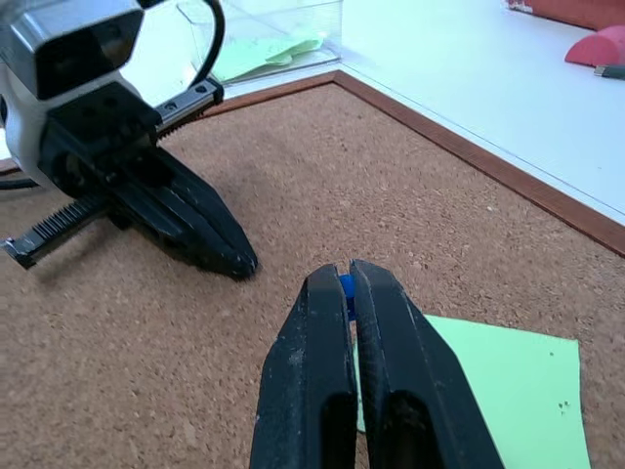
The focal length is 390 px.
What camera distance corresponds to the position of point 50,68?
14.2 centimetres

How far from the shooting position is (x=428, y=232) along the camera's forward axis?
18.8cm

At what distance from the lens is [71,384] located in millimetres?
137

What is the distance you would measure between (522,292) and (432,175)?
0.289 ft

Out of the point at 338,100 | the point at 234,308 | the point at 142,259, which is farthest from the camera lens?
the point at 338,100

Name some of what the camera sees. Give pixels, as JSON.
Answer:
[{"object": "blue pushpin", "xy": [346, 285]}]

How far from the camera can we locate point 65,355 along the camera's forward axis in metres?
0.15

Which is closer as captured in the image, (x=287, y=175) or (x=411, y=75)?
(x=287, y=175)

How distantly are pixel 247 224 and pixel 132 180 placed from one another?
0.189 ft

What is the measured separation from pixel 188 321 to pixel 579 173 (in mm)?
237

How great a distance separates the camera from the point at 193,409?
12.9cm

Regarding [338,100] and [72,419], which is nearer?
[72,419]

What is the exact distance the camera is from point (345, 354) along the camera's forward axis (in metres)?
0.06

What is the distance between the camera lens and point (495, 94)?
0.32m

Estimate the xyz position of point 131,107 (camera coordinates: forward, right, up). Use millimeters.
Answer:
(175, -80, 58)

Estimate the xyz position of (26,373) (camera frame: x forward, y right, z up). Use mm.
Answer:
(141, -103, -51)

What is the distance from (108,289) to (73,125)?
72mm

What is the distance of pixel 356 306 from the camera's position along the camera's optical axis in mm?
85
